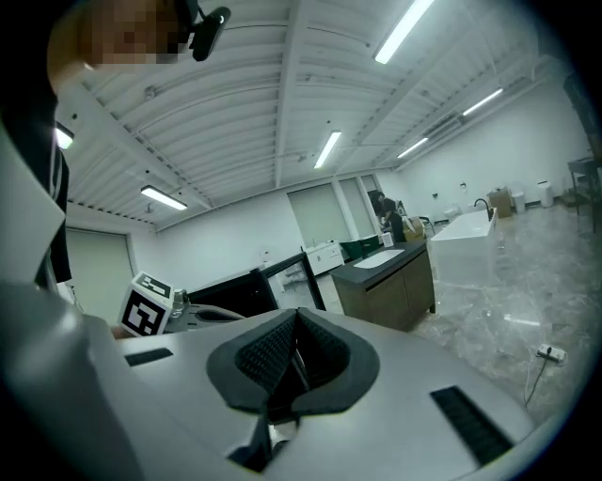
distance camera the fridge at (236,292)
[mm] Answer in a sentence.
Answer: In camera coordinates, the fridge at (236,292) has a depth of 608 millimetres.
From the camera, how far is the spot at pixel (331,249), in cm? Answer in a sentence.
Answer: In this image, the depth of the spot at pixel (331,249) is roughly 366.8 centimetres.
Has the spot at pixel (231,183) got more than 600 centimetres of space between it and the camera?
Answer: no
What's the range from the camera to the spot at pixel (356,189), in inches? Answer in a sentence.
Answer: Seen from the camera, the spot at pixel (356,189) lies at a depth of 183.1 inches.
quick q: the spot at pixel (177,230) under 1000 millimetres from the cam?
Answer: no
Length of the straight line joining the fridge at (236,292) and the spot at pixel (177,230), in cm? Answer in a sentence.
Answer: The direct distance between the fridge at (236,292) and the spot at pixel (177,230) works out to 421.4 centimetres.
